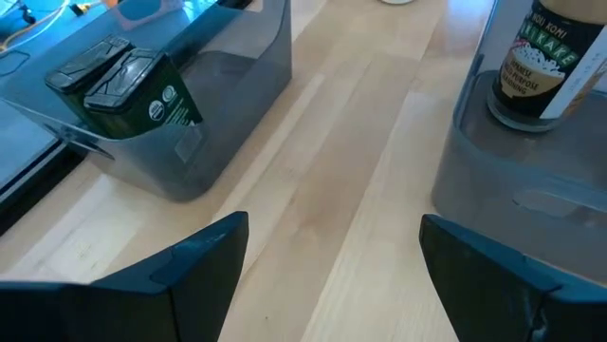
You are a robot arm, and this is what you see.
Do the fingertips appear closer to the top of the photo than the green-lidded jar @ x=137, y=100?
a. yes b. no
b
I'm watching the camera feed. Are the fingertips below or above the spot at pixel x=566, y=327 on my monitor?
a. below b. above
b
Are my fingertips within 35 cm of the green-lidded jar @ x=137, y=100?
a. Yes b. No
a
